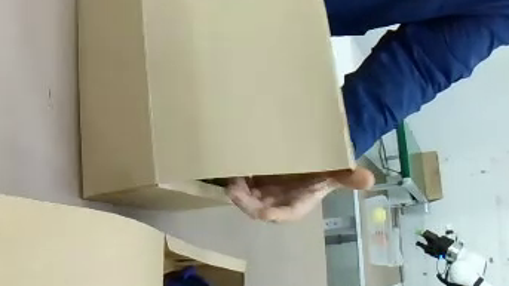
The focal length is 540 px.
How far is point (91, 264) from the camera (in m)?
0.401
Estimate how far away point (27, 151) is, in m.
0.465
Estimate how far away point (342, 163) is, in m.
0.498
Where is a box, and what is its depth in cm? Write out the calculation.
Position in the image: (208, 80)
Edges: (79, 82), (334, 74)
Span in pixels = √((334 − 79)² + (82 − 74)²) = 255 px
Actual span ≈ 25.4 cm
Distance = focal length × actual span / span in pixels = 540 × 25.4 / 255 = 53.8 cm
